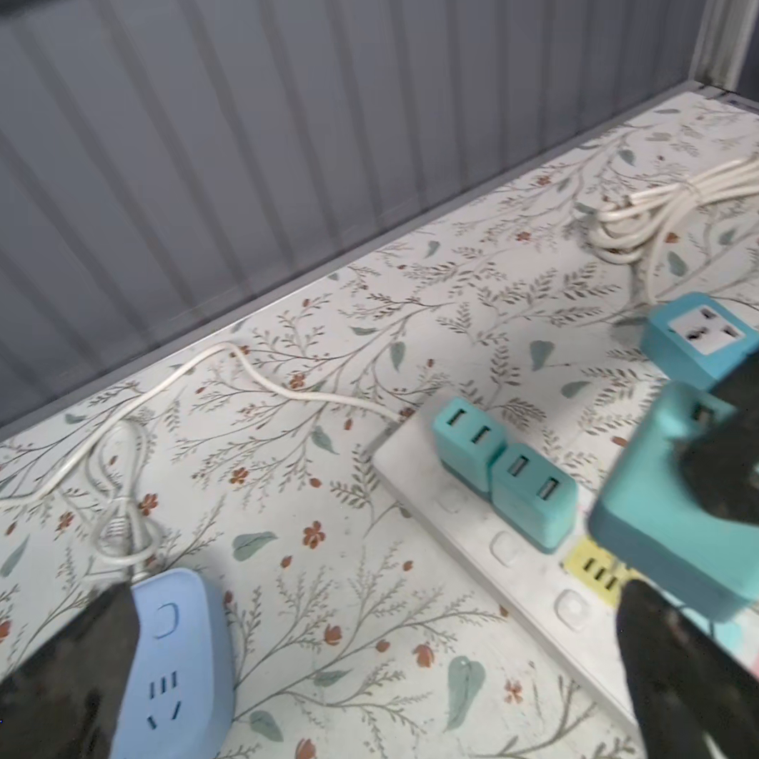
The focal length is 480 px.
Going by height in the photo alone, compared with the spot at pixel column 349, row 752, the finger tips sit higher.
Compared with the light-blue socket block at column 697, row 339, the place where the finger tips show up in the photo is lower.
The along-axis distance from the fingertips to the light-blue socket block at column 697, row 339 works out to 23 cm.
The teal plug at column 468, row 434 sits 27 cm from the camera.
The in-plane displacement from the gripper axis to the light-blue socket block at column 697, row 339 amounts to 22 cm to the right and 6 cm down.
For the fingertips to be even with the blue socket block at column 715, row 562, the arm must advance 2 cm.
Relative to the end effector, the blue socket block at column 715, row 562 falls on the right.
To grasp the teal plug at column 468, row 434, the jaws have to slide right.
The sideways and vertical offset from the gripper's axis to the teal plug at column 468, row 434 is 5 cm to the right and 8 cm down.
